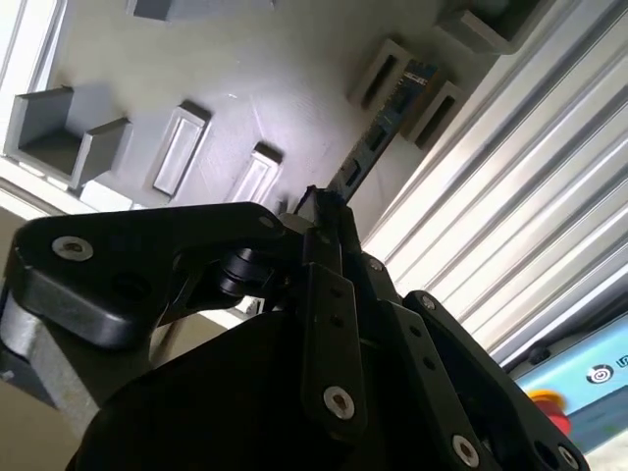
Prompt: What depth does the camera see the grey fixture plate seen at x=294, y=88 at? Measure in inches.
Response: 8.4 in

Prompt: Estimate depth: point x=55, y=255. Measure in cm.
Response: 6.8 cm

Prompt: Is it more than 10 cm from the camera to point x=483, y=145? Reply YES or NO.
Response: YES

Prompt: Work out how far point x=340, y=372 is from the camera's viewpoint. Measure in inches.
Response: 2.7 in

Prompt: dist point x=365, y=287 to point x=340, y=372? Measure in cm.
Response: 4.1 cm

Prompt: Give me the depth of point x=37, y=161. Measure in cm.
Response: 20.1 cm

